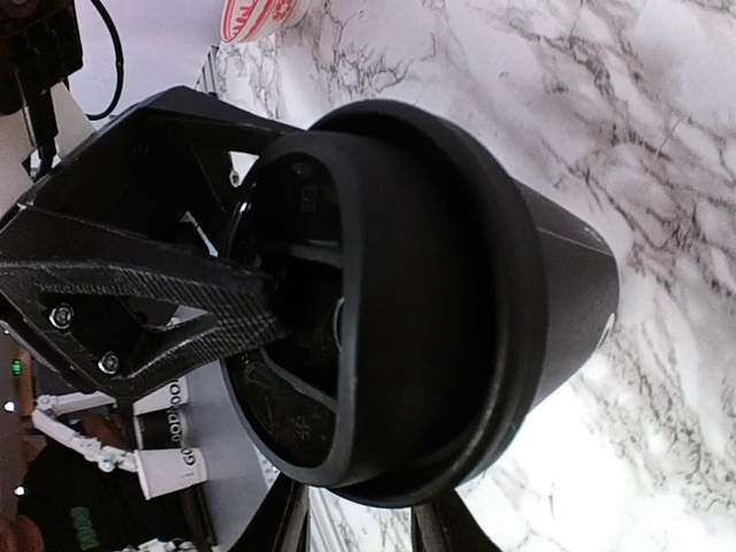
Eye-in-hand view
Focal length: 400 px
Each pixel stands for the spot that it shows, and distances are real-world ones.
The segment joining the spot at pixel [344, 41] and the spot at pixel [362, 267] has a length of 25.5 cm.
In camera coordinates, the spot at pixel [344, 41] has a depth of 25.0 cm.
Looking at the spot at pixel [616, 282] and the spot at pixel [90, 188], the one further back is the spot at pixel [616, 282].
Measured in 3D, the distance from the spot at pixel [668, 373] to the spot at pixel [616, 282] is 4.0 cm.
